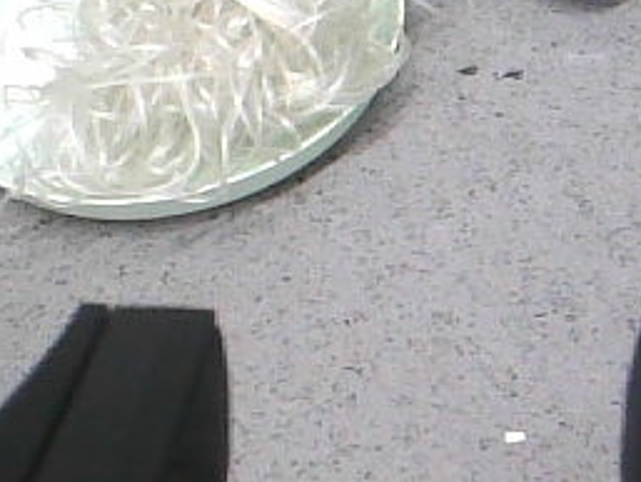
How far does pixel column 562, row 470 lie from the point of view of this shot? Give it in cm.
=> 35 centimetres
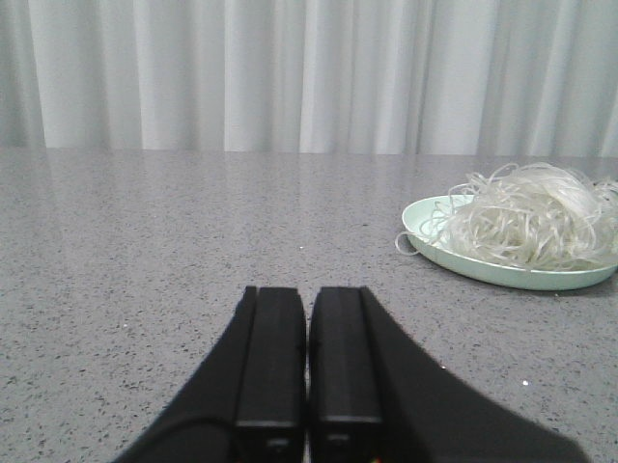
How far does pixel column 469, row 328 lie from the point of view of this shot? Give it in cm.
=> 31 centimetres
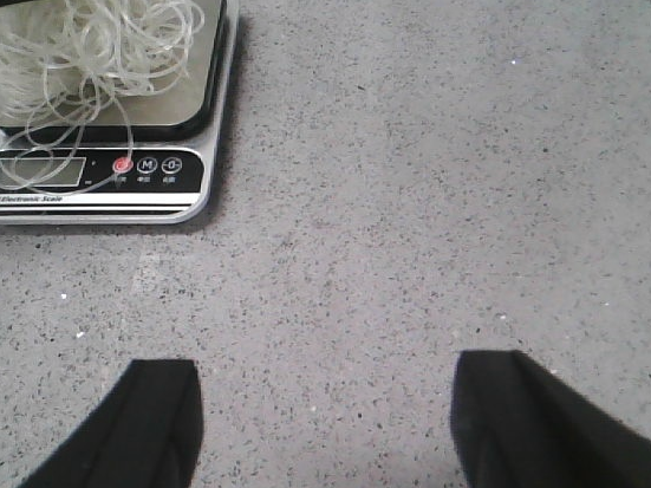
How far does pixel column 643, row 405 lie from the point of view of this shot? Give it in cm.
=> 28 centimetres
